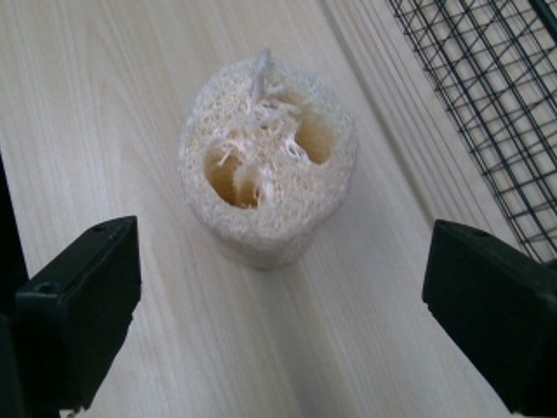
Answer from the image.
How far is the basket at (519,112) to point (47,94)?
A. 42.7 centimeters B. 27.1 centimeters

B

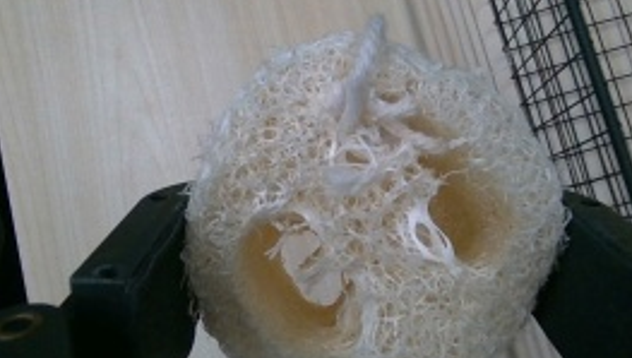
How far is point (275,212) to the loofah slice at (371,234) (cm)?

1.3 centimeters

